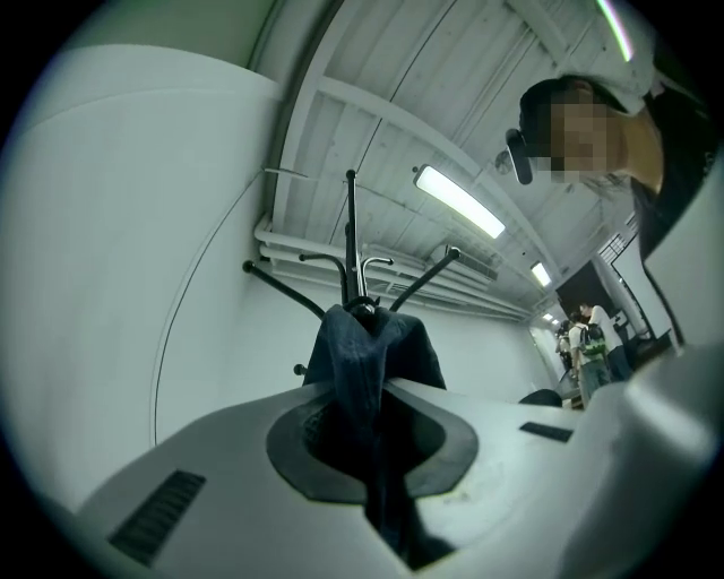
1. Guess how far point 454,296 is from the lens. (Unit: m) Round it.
2.33 metres
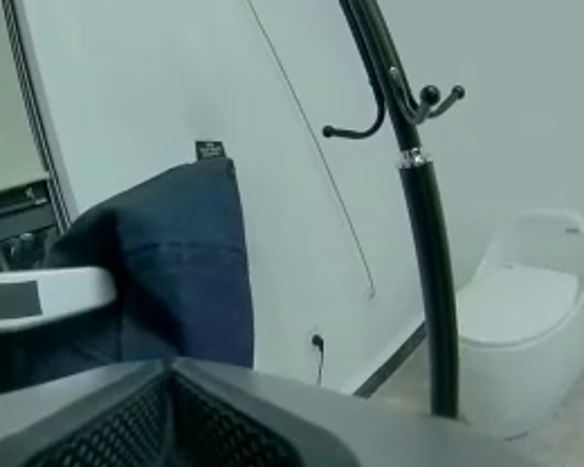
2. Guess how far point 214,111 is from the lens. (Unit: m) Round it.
0.95 metres
